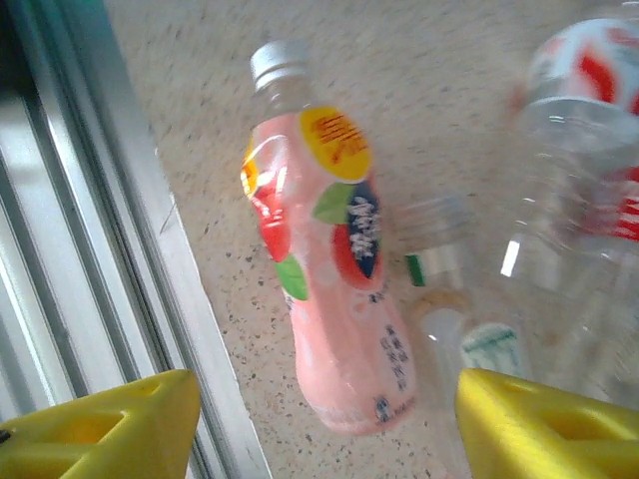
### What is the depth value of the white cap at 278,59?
20 centimeters.

